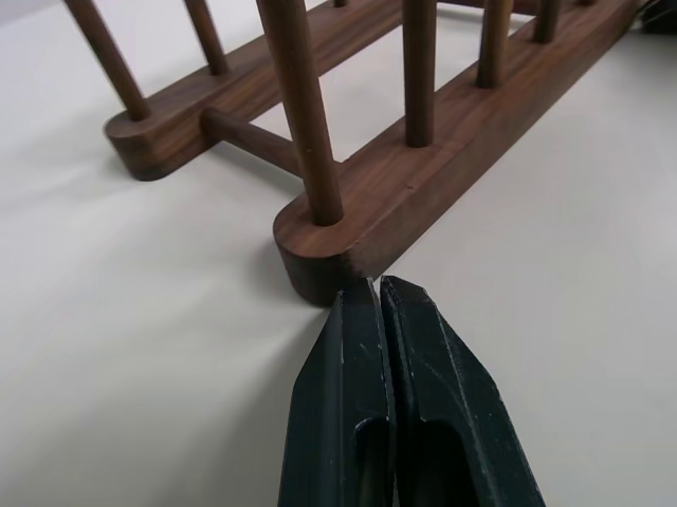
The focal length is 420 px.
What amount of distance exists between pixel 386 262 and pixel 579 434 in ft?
0.19

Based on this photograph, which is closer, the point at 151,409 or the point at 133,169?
the point at 151,409

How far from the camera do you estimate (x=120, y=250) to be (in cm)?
13.2

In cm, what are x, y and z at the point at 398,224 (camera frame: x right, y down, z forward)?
(1.6, -0.8, 10.8)

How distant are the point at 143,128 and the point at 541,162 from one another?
0.450ft

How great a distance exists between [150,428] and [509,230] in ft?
0.34

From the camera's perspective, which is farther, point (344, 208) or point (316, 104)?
point (344, 208)

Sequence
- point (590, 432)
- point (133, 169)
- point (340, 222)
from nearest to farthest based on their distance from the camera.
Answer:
point (590, 432) < point (340, 222) < point (133, 169)

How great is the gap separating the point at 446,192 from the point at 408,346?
0.207ft

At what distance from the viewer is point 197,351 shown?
10.4 centimetres

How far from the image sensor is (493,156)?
0.438 ft

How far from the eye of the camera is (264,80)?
17.3 cm

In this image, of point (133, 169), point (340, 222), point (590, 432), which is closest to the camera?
point (590, 432)

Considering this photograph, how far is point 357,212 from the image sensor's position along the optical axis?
0.10m

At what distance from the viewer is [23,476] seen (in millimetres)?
88

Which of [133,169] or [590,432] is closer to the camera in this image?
[590,432]

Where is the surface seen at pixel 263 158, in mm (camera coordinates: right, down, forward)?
(-26, -34, 145)

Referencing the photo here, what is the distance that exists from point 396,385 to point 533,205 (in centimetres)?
8.1

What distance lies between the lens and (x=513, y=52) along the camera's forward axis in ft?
0.47

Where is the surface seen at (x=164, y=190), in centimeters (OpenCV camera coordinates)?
(-6.4, -2.4, 15.3)

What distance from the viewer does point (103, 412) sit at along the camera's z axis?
0.314 feet

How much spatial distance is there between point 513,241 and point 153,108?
0.14 metres

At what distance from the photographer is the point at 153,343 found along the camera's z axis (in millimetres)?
106
